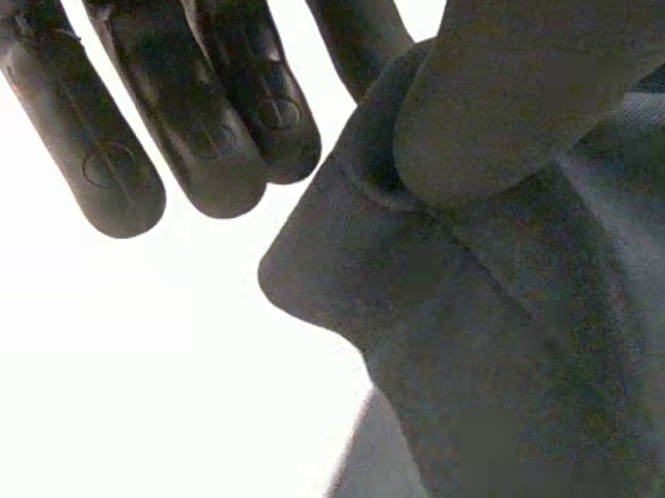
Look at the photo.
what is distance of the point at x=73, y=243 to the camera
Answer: Approx. 691 millimetres
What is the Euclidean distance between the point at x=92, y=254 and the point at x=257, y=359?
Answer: Approx. 208 millimetres
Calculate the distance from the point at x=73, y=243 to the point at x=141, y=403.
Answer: Approx. 194 millimetres
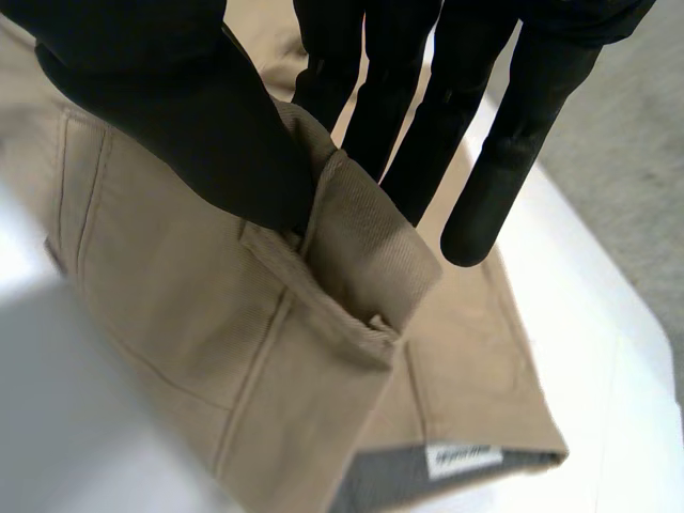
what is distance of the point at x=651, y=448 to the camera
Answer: Approx. 416 millimetres
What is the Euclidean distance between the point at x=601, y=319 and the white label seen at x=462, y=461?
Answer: Approx. 360 millimetres
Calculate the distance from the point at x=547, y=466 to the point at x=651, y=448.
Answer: Approx. 204 millimetres
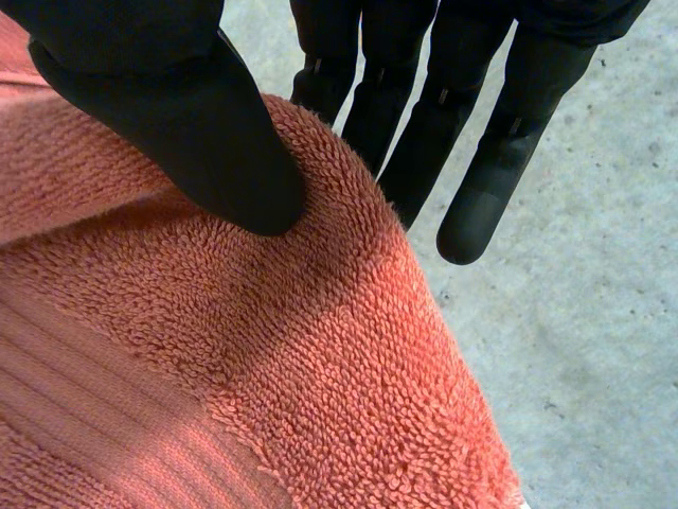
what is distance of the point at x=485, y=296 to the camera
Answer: Approx. 601 millimetres
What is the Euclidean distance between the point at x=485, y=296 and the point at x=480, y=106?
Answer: Approx. 273 millimetres
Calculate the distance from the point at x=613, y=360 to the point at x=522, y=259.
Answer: Approx. 171 millimetres
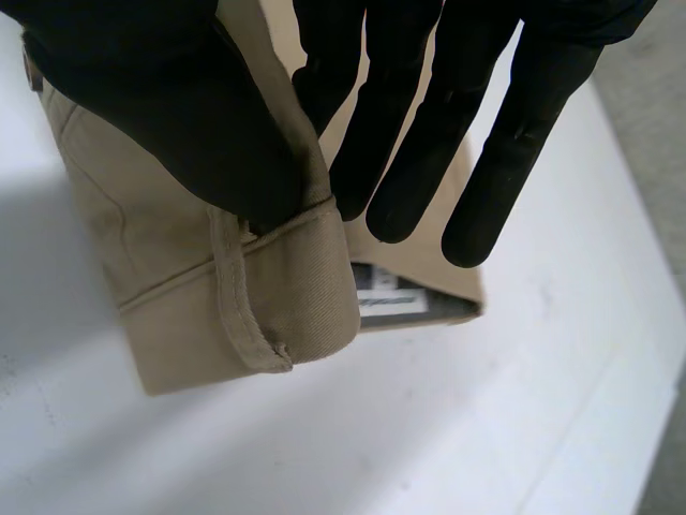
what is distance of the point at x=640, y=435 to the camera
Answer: Approx. 467 millimetres
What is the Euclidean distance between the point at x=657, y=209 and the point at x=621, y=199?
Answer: Approx. 98 millimetres
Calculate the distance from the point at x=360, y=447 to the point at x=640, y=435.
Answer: Approx. 396 millimetres
